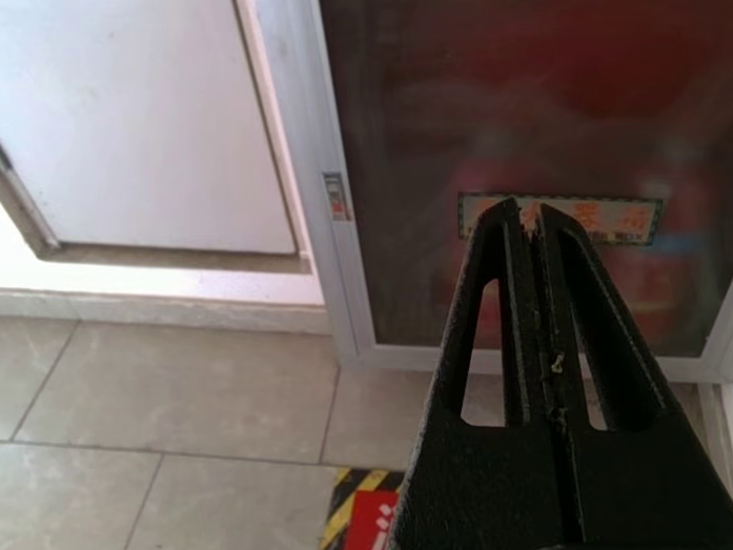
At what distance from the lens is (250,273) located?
1.400 metres

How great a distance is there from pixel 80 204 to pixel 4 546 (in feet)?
1.997

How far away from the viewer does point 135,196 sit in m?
1.339

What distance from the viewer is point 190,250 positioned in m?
1.435

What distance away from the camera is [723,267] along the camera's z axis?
3.002 feet

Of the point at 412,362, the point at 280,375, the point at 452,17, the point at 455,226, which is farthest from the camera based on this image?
the point at 280,375

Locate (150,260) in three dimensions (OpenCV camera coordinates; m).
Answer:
(-0.422, -0.032, 1.444)

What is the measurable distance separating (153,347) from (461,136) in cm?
94.8

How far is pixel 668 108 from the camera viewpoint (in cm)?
74.7

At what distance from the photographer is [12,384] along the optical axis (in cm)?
150.9

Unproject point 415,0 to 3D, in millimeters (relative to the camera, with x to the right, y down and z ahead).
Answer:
(53, -293, 716)

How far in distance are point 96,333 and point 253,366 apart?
0.364 meters

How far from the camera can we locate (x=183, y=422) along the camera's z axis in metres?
1.399

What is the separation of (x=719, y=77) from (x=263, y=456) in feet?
3.339

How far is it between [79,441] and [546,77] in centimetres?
112.0

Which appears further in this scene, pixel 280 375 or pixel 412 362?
pixel 280 375

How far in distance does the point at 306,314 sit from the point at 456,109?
75.0 cm

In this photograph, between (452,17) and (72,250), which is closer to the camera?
(452,17)

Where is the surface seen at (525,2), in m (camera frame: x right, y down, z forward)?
(0.167, -0.287, 0.691)

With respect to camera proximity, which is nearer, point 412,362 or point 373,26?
point 373,26

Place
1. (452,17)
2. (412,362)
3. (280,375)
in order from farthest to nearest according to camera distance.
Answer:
(280,375)
(412,362)
(452,17)

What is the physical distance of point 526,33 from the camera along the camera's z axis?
0.715 m

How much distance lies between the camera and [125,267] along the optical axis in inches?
57.30
